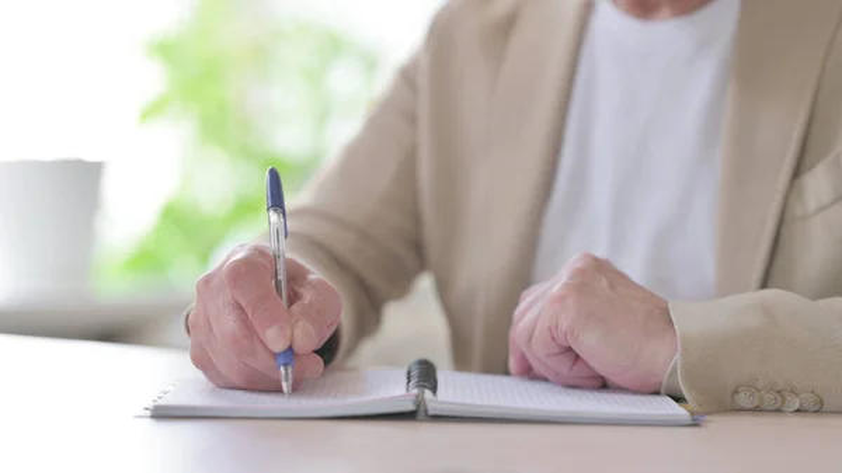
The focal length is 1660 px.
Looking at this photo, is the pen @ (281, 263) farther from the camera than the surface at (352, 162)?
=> No
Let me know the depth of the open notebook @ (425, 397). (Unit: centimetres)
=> About 92.6 centimetres from the camera.
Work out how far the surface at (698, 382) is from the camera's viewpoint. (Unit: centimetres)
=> 95.4 centimetres, roughly.
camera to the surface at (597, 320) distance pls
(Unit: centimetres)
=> Roughly 98.8 centimetres from the viewpoint.
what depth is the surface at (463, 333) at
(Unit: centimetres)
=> Looks like 140.4 centimetres.
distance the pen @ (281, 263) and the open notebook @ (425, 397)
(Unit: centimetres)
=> roughly 13.6 centimetres
